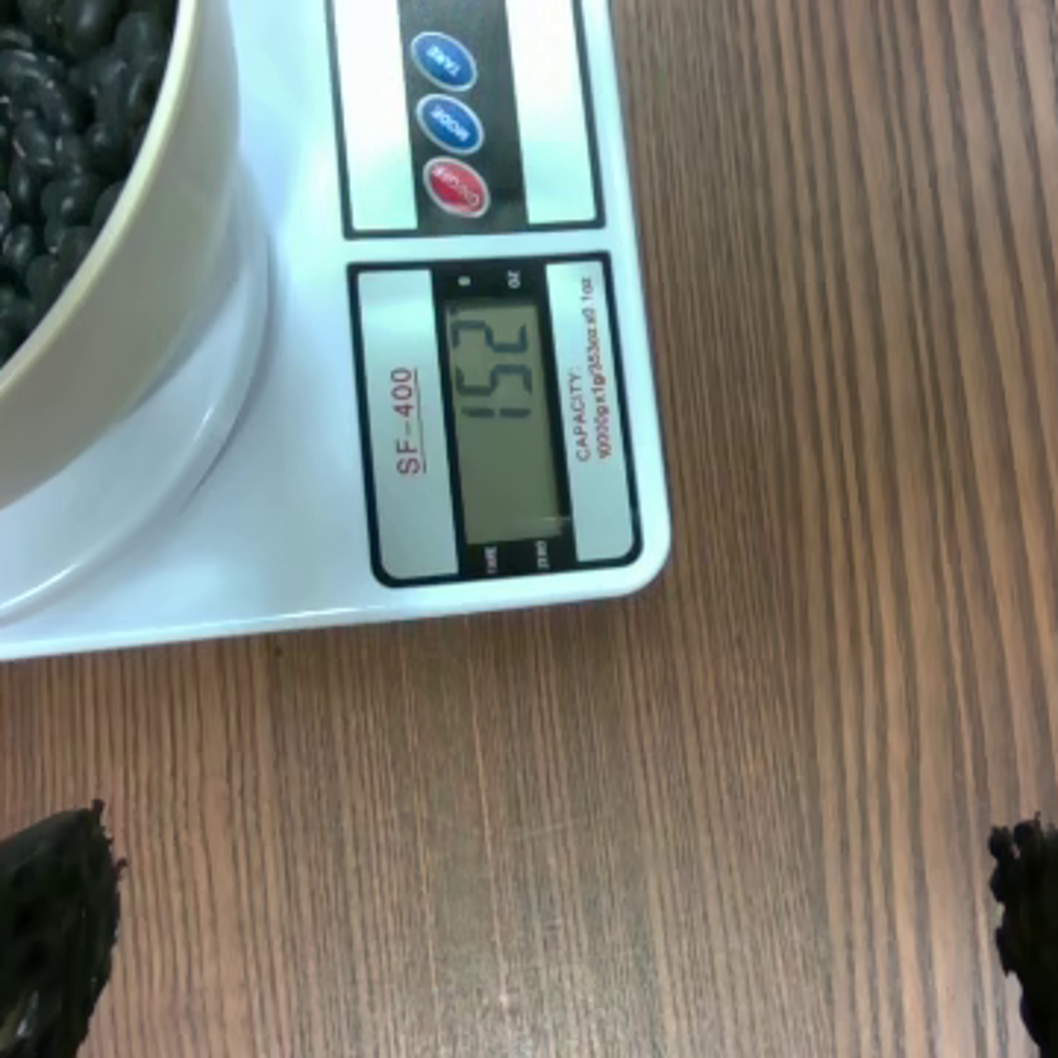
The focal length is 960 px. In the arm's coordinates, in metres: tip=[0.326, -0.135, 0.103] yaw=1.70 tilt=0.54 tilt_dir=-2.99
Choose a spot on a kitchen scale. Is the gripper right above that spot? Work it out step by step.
Kitchen scale: pixel (386, 454)
Going straight down, the gripper lands at: (585, 725)
Error right in the image ≈ -0.041 m
Error up in the image ≈ 0.058 m
Image right, in the arm's axes = (cos(yaw), sin(yaw)) = (cos(1.70), sin(1.70)) = (-0.129, 0.992)
Image up, in the arm's axes = (-sin(yaw), cos(yaw)) = (-0.992, -0.129)
Move = error right · image right + error up · image up = -0.041 · (-0.129, 0.992) + 0.058 · (-0.992, -0.129) = (-0.052, -0.048) m
Goal = tip + move = (0.326, -0.135) + (-0.052, -0.048) = (0.274, -0.183) m
Distance to move = √((-0.052)² + (-0.048)²) = 0.071 m
Lined up (within 0.02 m)? 0.071 ≥ 0.02, so no
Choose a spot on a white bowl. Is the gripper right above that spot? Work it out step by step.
White bowl: pixel (86, 365)
Going straight down, the gripper lands at: (585, 725)
Error right in the image ≈ -0.063 m
Error up in the image ≈ 0.057 m
Image right, in the arm's axes = (cos(yaw), sin(yaw)) = (cos(1.70), sin(1.70)) = (-0.129, 0.992)
Image up, in the arm's axes = (-sin(yaw), cos(yaw)) = (-0.992, -0.129)
Move = error right · image right + error up · image up = -0.063 · (-0.129, 0.992) + 0.057 · (-0.992, -0.129) = (-0.048, -0.070) m
Goal = tip + move = (0.326, -0.135) + (-0.048, -0.070) = (0.278, -0.205) m
Distance to move = √((-0.048)² + (-0.070)²) = 0.085 m
Lined up (within 0.02 m)? 0.085 ≥ 0.02, so no
